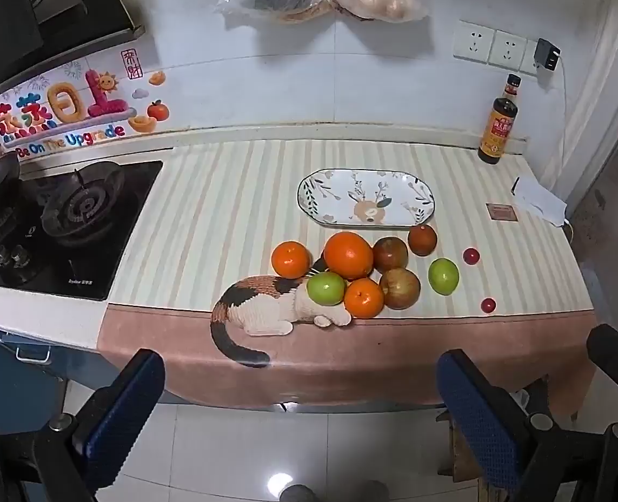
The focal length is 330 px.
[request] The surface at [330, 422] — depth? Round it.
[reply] 111 centimetres
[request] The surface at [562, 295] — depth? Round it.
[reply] 53 centimetres
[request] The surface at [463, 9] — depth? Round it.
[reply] 50 centimetres
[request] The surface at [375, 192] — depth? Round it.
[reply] 69 centimetres
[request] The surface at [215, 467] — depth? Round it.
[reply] 101 centimetres
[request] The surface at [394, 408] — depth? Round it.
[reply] 112 centimetres
